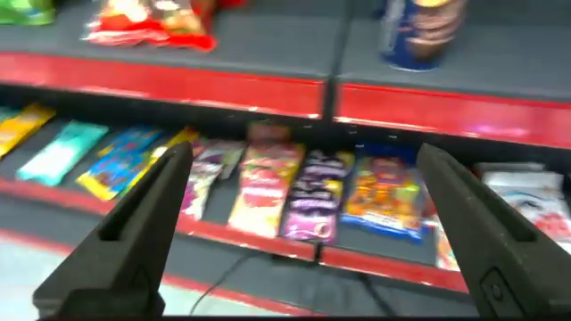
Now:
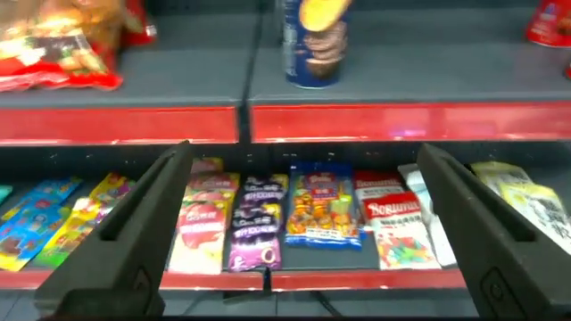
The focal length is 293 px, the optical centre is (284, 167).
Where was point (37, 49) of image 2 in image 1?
[146, 7]
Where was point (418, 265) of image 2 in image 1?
hidden
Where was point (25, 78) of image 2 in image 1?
[133, 34]
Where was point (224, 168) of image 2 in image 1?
[291, 137]
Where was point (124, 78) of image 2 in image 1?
[218, 41]
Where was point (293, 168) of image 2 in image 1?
[358, 146]
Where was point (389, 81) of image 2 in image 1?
[500, 71]
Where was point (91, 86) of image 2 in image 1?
[188, 46]
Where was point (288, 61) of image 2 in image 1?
[387, 39]
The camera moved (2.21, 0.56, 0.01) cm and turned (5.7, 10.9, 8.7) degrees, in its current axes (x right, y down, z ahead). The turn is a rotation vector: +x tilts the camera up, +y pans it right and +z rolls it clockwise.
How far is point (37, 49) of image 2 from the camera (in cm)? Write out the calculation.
Match in image 1: (146, 7)
Lens distortion: small
Without the rotation = (146, 7) rotated by (-5.7, -10.9, -8.7) degrees = (56, 54)
Shift in x = 56 - 37 = 19 px
Pixels from centre = 56 - 284 = -228 px
Depth = (focal length × move right - pixels from centre × move ahead) / shift = (293 × 2.21 - (-228) × 0.01) / 19 = (647.53 - (-2.28)) / 19 = 649.81 / 19 = 34.2 cm
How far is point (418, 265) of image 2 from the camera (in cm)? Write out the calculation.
Match in image 1: hidden, so can't triangulate
Estimated depth ≈ 60.7 cm
